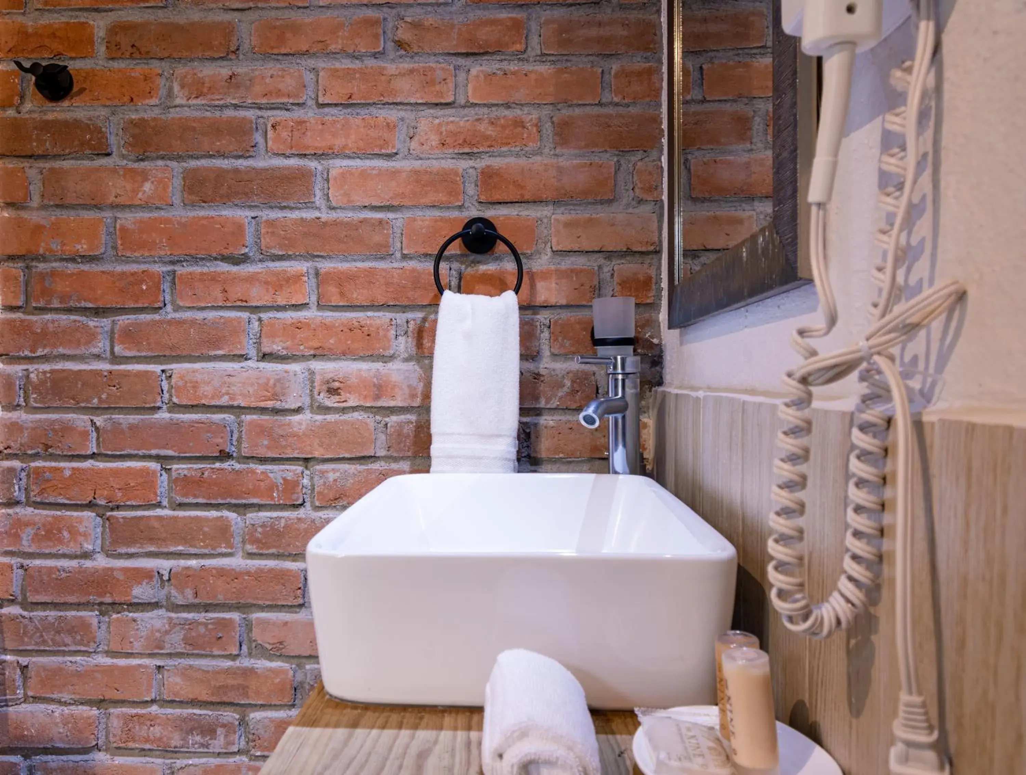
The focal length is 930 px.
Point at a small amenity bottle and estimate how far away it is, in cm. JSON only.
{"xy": [720, 686], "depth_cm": 79.1}
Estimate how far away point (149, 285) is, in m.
1.657
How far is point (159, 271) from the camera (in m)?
1.657
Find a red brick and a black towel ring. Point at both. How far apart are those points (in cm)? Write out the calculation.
Red brick: at (536, 284), depth ≈ 163.9 cm
Black towel ring: at (478, 243), depth ≈ 162.4 cm
Gap across the image ≈ 12.2 cm
Depth gap = 163.9 - 162.4 = 1.5 cm
Distance = √(gap across the image² + depth gap²) = √(12.2² + 1.5²) = 12.3 cm
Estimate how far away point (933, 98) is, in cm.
69.8
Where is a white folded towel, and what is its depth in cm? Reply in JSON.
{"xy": [476, 385], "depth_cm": 153.1}
